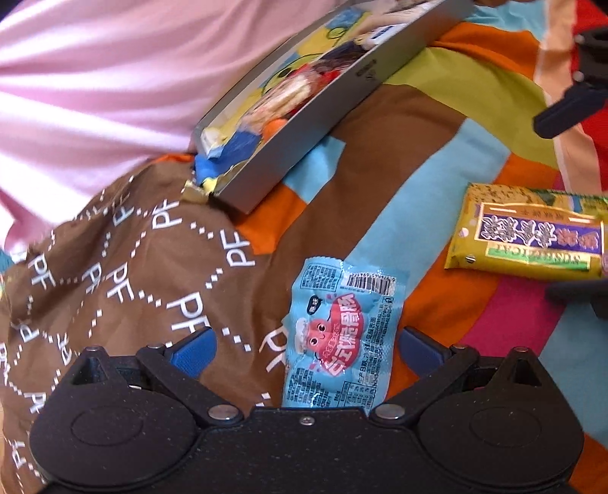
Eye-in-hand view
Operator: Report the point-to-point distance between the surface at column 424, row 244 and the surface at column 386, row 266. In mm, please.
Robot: 26 mm.
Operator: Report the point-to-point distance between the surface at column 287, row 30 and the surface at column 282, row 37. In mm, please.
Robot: 17 mm.
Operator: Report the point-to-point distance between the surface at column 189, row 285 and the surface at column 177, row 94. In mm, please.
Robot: 328 mm.
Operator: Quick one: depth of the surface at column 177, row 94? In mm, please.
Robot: 339 mm.
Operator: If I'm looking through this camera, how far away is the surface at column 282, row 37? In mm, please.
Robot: 347 mm.
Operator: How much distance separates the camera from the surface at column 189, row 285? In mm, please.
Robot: 187 mm.
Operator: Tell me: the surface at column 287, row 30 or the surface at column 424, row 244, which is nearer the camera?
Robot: The surface at column 424, row 244.
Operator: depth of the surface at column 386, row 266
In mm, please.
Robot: 159 mm.
